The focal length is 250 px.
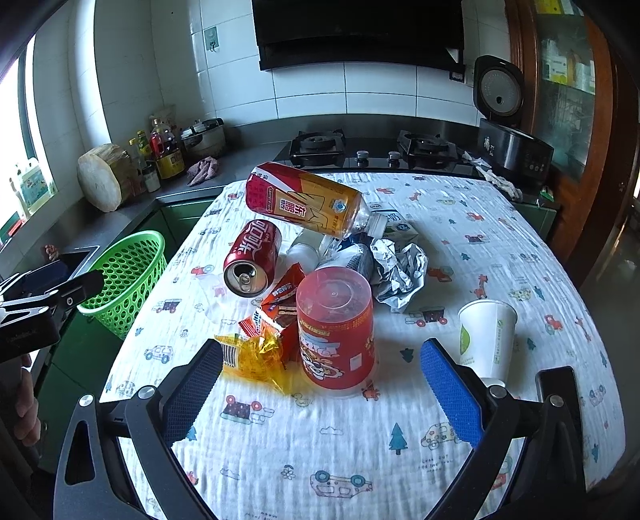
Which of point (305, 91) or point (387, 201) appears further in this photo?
point (305, 91)

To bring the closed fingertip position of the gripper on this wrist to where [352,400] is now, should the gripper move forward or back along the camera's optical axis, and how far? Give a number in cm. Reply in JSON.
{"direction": "forward", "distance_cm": 9.5}

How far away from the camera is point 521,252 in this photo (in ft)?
1.154

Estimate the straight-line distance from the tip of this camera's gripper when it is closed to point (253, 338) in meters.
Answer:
0.129

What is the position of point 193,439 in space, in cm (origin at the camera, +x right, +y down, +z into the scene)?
(-13.5, 17.8, 19.3)

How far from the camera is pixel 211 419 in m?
0.213

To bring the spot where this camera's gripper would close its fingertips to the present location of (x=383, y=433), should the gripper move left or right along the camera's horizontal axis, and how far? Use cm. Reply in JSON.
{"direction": "right", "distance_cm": 6.0}

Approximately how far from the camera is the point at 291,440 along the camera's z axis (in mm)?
197

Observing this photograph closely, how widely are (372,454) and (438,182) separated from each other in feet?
2.071

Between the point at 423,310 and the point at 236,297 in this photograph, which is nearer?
the point at 423,310

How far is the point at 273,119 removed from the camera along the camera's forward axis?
100.9 centimetres

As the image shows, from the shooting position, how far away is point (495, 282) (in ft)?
1.020

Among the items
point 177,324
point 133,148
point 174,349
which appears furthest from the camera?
point 133,148

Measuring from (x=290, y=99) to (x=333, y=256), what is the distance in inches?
39.70

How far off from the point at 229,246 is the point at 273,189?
198mm

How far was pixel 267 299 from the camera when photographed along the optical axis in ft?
0.911

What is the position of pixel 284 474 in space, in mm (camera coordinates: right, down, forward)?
(-32, 188, 171)

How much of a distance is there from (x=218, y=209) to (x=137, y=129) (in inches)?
33.76

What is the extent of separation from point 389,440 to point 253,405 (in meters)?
0.143

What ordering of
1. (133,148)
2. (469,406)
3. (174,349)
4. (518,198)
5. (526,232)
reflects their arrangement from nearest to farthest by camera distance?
(469,406), (174,349), (526,232), (518,198), (133,148)

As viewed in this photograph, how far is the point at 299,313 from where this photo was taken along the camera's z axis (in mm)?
181

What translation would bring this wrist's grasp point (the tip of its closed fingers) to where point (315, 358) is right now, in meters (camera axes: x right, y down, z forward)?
(-0.004, 0.035, 0.067)

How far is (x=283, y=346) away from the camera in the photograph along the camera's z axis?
0.249 meters

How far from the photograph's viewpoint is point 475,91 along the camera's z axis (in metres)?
0.636

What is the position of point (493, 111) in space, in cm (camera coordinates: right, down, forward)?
(71.9, -66.6, 66.0)

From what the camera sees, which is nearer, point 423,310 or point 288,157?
point 423,310

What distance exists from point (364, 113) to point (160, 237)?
0.994 m
